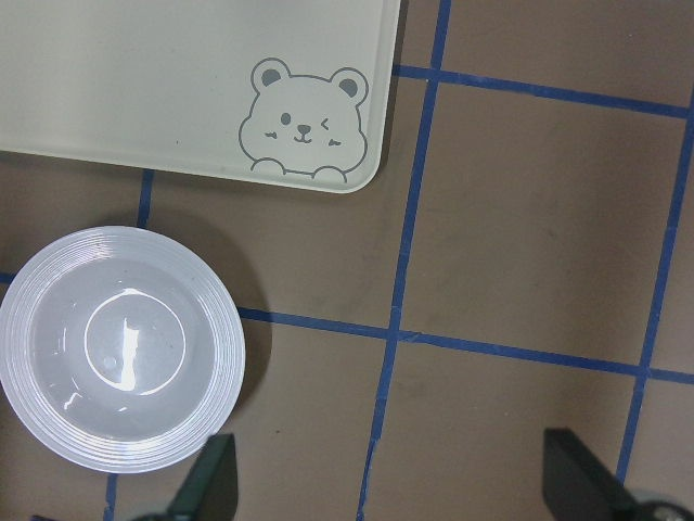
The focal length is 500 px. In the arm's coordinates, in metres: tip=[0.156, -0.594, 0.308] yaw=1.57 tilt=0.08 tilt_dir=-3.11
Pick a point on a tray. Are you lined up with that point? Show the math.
Tray: at (261, 91)
Spot straight below the gripper: (366, 316)
Offset right in the image: about -0.088 m
Offset up in the image: about 0.206 m
Image right, in the arm's axes = (cos(yaw), sin(yaw)) = (cos(1.57), sin(1.57)) = (0.001, 1.000)
Image up, in the arm's axes = (-sin(yaw), cos(yaw)) = (-1.000, 0.001)
Move = offset right * image right + offset up * image up = -0.088 * (0.001, 1.000) + 0.206 * (-1.000, 0.001) = (-0.206, -0.088) m
New position = tip + move = (0.156, -0.594) + (-0.206, -0.088) = (-0.050, -0.682) m
Distance to move = sqrt((-0.206)^2 + (-0.088)^2) = 0.224 m
Lined up (within 0.02 m)? 0.224 >= 0.02, so no
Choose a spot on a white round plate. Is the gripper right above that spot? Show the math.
White round plate: at (124, 352)
Spot straight below the gripper: (366, 316)
Offset right in the image: about -0.226 m
Offset up in the image: about -0.026 m
Image right, in the arm's axes = (cos(yaw), sin(yaw)) = (cos(1.57), sin(1.57)) = (0.001, 1.000)
Image up, in the arm's axes = (-sin(yaw), cos(yaw)) = (-1.000, 0.001)
Move = offset right * image right + offset up * image up = -0.226 * (0.001, 1.000) + (-0.026) * (-1.000, 0.001) = (0.026, -0.226) m
New position = tip + move = (0.156, -0.594) + (0.026, -0.226) = (0.182, -0.820) m
Distance to move = sqrt(0.026^2 + (-0.226)^2) = 0.227 m
Lined up (within 0.02 m)? 0.227 >= 0.02, so no
